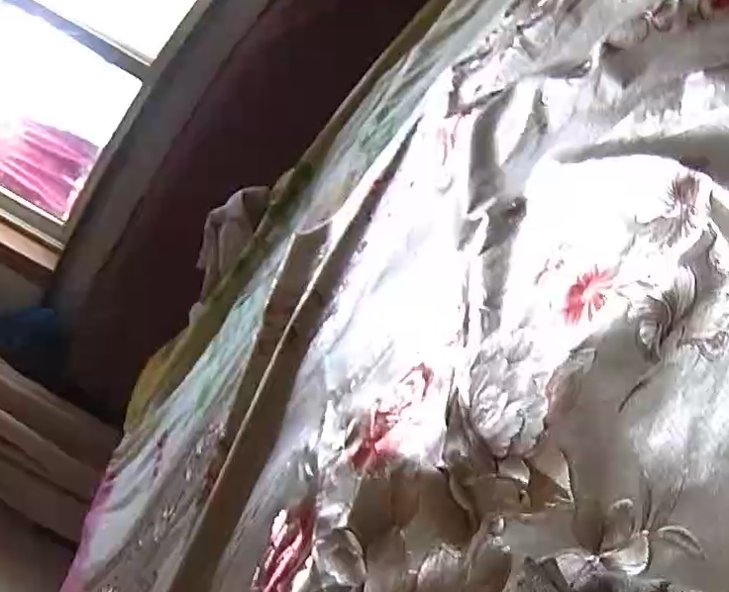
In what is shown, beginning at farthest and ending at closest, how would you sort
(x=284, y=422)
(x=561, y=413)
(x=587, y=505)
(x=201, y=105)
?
(x=201, y=105)
(x=284, y=422)
(x=561, y=413)
(x=587, y=505)

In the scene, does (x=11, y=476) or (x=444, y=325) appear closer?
(x=444, y=325)

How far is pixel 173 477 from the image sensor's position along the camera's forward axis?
907 mm

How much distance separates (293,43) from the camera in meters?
1.903

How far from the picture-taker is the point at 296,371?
0.649 metres

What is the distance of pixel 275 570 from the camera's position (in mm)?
450

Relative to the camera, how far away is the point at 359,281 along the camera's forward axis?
62.7cm

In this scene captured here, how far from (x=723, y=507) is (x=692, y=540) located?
1.4 centimetres

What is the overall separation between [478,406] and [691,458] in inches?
5.09

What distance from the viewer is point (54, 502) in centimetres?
228.0

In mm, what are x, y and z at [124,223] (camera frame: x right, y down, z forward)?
(-760, -254, 2255)

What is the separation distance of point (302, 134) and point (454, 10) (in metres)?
1.066

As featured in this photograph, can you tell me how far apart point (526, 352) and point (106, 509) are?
1088 millimetres

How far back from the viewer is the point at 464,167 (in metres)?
0.534

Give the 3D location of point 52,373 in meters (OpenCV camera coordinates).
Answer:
(-1.063, 0.206, 2.351)

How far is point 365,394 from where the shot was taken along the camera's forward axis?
0.473 meters

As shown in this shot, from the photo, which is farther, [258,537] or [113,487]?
[113,487]
